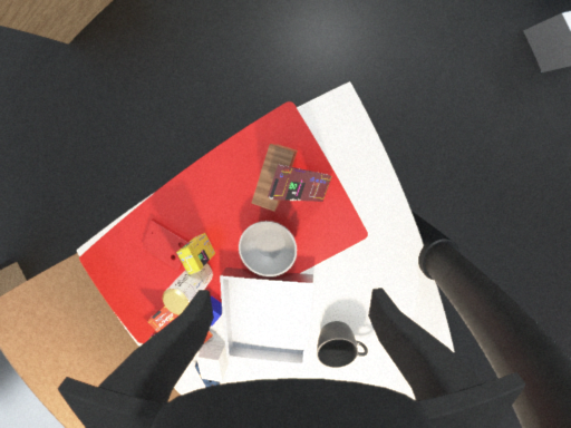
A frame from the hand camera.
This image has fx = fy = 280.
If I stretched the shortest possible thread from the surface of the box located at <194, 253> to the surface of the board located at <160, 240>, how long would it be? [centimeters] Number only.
1.1
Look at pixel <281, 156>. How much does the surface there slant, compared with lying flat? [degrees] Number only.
0
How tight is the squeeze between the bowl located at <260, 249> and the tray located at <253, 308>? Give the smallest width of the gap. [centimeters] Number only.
0.8
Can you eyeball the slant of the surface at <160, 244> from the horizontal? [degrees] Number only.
0
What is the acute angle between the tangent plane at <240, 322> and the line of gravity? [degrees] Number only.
90
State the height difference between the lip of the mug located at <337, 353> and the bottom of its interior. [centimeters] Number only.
6.5
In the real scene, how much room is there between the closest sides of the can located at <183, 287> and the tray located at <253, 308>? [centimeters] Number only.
2.9
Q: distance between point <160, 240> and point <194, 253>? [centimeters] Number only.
12.6
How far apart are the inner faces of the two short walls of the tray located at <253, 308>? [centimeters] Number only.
20.3
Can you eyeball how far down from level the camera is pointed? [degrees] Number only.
75
